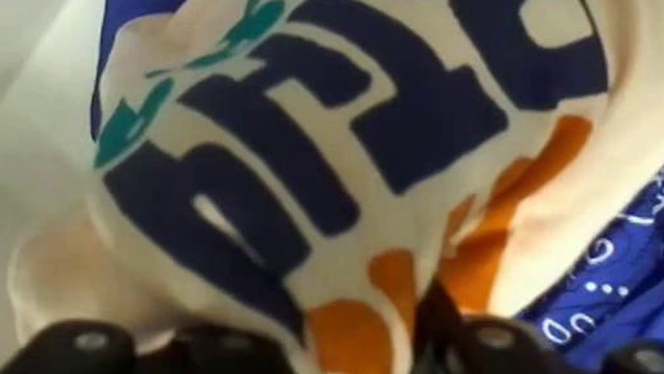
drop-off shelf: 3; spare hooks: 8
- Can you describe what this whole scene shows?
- A close-up view shows crumpled cream fabric printed with bold navy lettering and some teal and orange shapes. Blue fabric with white markings lies beside it on the right, and a pale surface shows on the left. Dark, rounded parts, probably of the gripper, line the bottom edge.
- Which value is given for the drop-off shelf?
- 3
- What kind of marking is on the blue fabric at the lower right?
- White swirls and dots
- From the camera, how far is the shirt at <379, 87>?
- About 5.8 inches
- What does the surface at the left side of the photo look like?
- It is a plain, pale, whitish surface.
